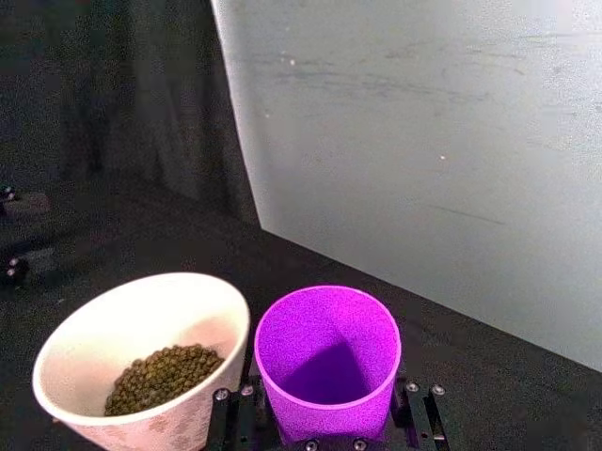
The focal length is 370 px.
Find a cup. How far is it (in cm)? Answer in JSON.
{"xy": [151, 314], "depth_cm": 30.1}
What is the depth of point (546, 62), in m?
0.467
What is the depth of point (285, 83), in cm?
76.7
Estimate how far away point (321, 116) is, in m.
0.739
